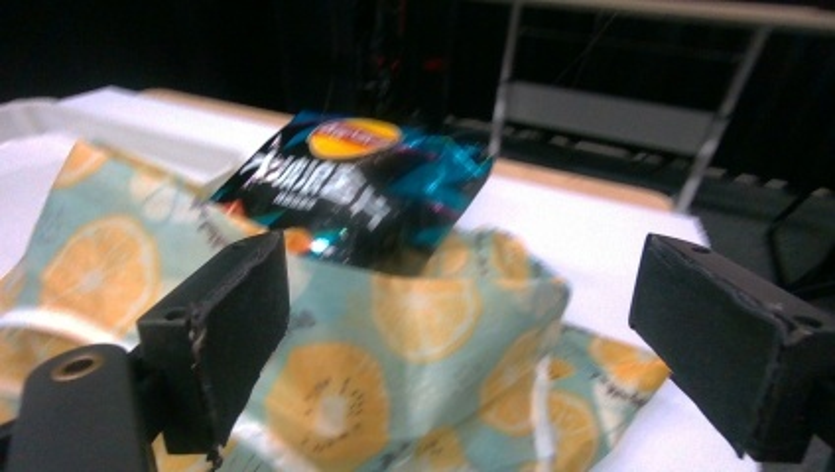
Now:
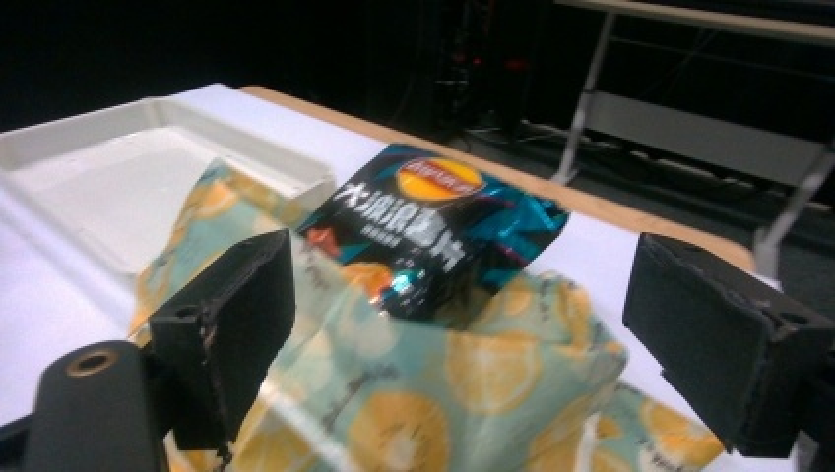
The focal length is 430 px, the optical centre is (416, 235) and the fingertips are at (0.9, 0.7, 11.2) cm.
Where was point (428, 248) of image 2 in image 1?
[348, 205]
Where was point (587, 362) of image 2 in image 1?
[529, 293]
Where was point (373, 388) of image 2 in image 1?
[289, 345]
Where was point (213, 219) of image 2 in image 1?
[77, 185]
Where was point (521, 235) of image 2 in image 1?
[448, 188]
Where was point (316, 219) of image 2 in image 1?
[222, 193]
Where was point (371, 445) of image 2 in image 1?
[295, 412]
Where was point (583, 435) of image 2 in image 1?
[536, 379]
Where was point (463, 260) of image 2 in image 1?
[389, 217]
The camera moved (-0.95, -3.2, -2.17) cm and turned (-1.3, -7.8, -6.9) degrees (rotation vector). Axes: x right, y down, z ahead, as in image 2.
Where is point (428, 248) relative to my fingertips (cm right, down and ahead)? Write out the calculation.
Same point in image 1: (348, 205)
Lens distortion: small
Corrected for the turn = (348, 205) rotated by (1.3, 7.8, 6.9) degrees = (412, 191)
Shift in y = 191 - 248 = -57 px
Pixels from centre = 191 - 235 = -44 px
Depth = (focal length * move down - pixels from centre * move ahead) / shift = (430 * (-3.2) - (-44) * (-2.17)) / (-57) = (-1376 - 95.48) / (-57) = -1471.48 / (-57) = 25.8 cm
Right of the camera = (x - centre x) * depth / focal length = (428 - 416) * 25.8 / 430 = 0.7 cm
Down from the camera = (y - centre y) * depth / focal length = (248 - 235) * 25.8 / 430 = 0.8 cm
Offset = (right, down, depth) - fingertips = (0.7, 0.8, 25.8) - (0.9, 0.7, 11.2) = (-0.2, 0.1, 14.6) cm
Between the fingers? no
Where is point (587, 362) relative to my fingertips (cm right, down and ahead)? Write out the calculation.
Same point in image 1: (529, 293)
Lens distortion: small
Corrected for the turn = (529, 293) rotated by (1.3, 7.8, 6.9) degrees = (586, 303)
Shift in y = 303 - 362 = -59 px
Pixels from centre = 303 - 235 = 68 px
Depth = (focal length * move down - pixels from centre * move ahead) / shift = (430 * (-3.2) - 68 * (-2.17)) / (-59) = (-1376 - (-147.56)) / (-59) = -1228.44 / (-59) = 20.8 cm
Right of the camera = (x - centre x) * depth / focal length = (587 - 416) * 20.8 / 430 = 8.3 cm
Down from the camera = (y - centre y) * depth / focal length = (362 - 235) * 20.8 / 430 = 6.1 cm
Offset = (right, down, depth) - fingertips = (8.3, 6.1, 20.8) - (0.9, 0.7, 11.2) = (7.4, 5.4, 9.6) cm
Between the fingers? no
